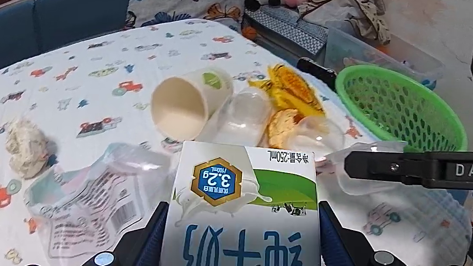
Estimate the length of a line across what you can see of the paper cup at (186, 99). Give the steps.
Physical span ≈ 9.3 cm
Edges: (160, 131), (213, 67)
Span in the image = sqrt((213 - 160)^2 + (131 - 67)^2) = 83 px
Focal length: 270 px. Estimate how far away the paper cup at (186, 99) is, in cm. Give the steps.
Distance from the camera = focal length * physical span / span in the image = 270 * 9.3 / 83 = 30.3 cm
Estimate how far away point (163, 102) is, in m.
0.28
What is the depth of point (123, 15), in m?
1.08
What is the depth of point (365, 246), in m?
0.08
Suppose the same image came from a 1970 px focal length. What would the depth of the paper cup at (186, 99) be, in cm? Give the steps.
Distance from the camera = focal length * physical span / span in the image = 1970 * 9.3 / 83 = 220.7 cm
